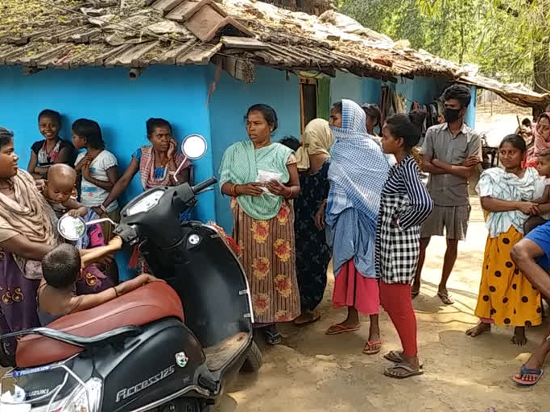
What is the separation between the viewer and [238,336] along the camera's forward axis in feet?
10.4

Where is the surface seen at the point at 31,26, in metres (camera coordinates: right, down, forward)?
(-2.27, -1.67, 4.82)

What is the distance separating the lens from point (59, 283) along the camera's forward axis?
2.34m

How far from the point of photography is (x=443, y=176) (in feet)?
15.2

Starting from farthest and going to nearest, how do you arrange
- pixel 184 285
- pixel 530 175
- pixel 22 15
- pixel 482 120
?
pixel 482 120
pixel 22 15
pixel 530 175
pixel 184 285

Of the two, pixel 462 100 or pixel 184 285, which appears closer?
pixel 184 285

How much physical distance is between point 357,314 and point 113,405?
2.53 meters

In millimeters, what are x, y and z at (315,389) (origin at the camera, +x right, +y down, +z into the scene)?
(261, 1192, 3404)

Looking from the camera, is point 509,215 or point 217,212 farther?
point 217,212

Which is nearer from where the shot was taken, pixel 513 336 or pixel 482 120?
pixel 513 336

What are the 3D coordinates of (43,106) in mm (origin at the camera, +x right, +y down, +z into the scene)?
(-2122, -913, 4757)

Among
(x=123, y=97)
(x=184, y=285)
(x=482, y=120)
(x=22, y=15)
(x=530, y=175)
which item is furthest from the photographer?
(x=482, y=120)

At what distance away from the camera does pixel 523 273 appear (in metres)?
3.65

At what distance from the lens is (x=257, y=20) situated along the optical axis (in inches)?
237

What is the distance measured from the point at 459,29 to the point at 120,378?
60.2ft

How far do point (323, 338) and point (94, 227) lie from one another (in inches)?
80.6

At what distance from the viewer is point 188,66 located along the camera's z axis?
414 centimetres

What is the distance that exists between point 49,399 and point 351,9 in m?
17.8

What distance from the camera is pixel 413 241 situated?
11.1 ft

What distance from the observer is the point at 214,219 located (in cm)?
446

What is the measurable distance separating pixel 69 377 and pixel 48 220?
1.15 metres

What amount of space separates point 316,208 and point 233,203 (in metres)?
0.79

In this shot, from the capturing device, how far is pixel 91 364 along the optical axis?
2.17 metres
